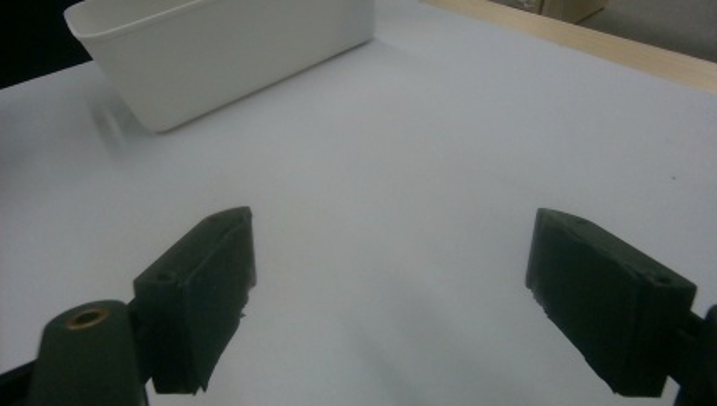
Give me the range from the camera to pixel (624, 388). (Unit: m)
0.069 m

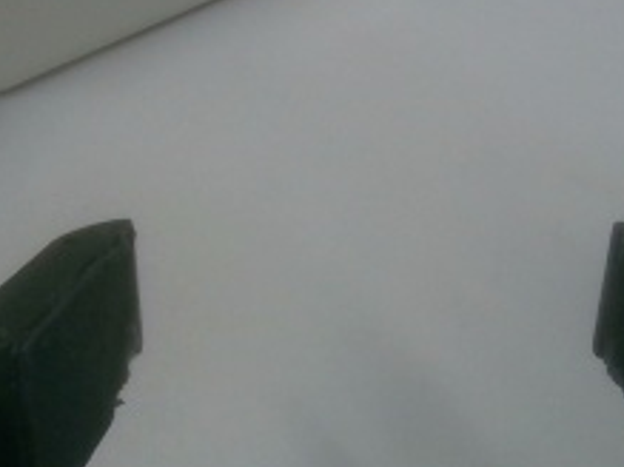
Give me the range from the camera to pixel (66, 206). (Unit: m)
0.271 m

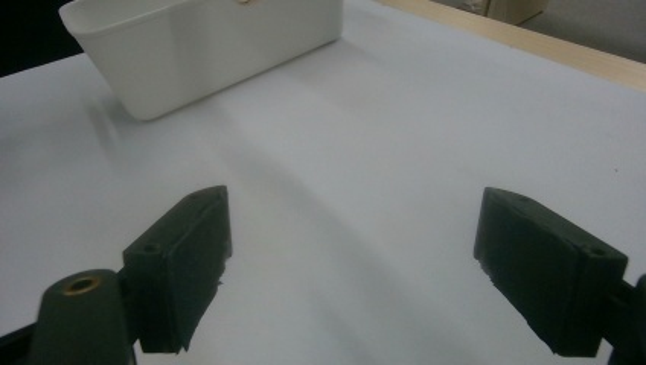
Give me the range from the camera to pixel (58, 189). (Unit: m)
0.276 m

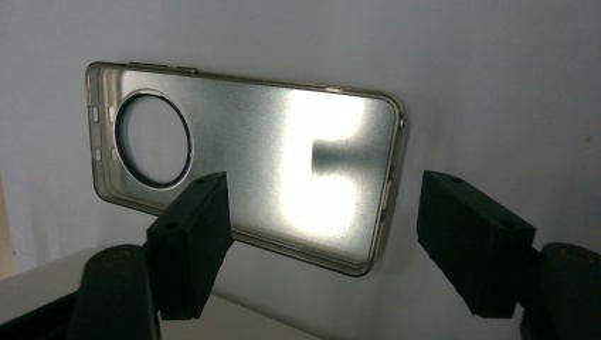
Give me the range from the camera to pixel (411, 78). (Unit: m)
0.116 m

